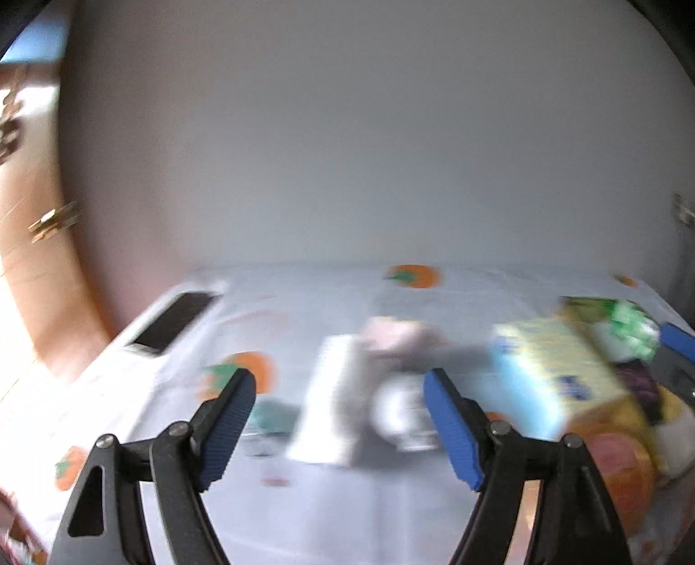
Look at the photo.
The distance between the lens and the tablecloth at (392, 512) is 136 mm.
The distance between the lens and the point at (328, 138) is 420 mm.
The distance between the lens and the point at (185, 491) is 42 mm.
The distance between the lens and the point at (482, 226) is 463 mm.
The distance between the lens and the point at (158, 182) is 461 mm.
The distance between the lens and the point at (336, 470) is 169 mm.
